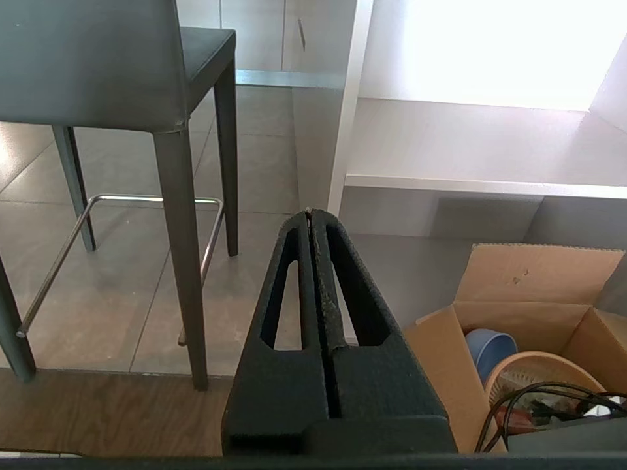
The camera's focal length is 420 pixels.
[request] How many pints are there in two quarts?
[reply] Four pints.
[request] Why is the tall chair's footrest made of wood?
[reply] It isn't wood; it looks like shiny metal.
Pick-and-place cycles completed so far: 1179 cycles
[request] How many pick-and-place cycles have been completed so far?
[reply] So far, 1179 cycles have been completed.
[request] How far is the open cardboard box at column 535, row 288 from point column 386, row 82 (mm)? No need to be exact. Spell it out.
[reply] four hundred eighty-two millimetres
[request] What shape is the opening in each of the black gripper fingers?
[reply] Each finger has a long, narrow opening that tapers toward the tip.
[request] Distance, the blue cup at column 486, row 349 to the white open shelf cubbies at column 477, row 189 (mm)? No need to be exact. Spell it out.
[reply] two hundred ninety-seven millimetres
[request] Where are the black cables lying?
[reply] The black cables are in the open cardboard box, over the other items.
